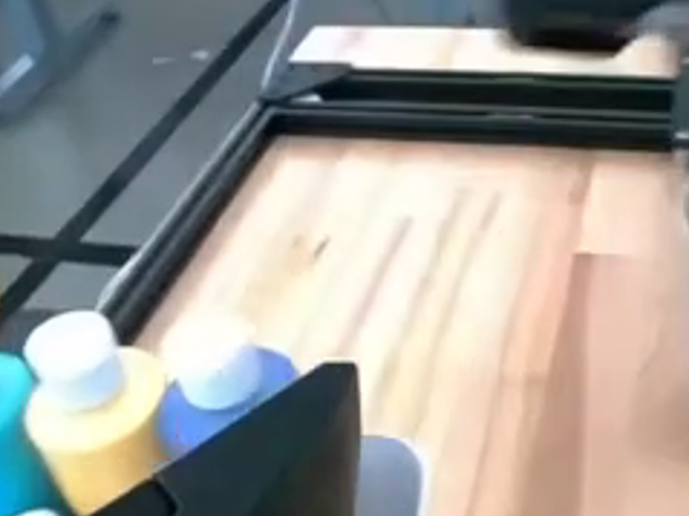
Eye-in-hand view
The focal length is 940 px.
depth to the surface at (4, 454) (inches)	13.3
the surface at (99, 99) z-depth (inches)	105.4
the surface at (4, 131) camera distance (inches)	102.4
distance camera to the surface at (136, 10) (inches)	123.1
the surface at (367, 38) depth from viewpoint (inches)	32.5
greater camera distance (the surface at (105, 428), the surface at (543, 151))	surface at (543, 151)
